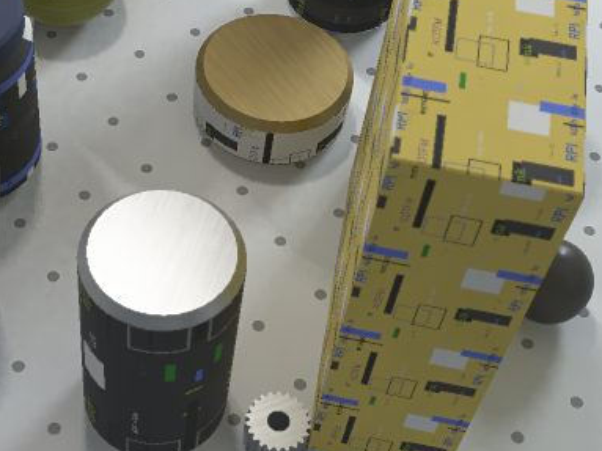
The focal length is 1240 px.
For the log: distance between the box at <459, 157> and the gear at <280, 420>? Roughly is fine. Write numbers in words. twenty-one centimetres
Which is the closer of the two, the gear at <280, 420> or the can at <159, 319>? the can
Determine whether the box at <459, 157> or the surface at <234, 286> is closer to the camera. the box at <459, 157>
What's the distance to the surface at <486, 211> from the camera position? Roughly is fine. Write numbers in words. forty centimetres
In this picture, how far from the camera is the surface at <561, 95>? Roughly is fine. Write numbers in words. forty-one centimetres
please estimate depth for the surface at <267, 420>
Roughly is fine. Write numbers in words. fifty-six centimetres
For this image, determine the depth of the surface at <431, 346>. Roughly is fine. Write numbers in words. forty-seven centimetres
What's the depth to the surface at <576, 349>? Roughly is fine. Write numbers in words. sixty-two centimetres
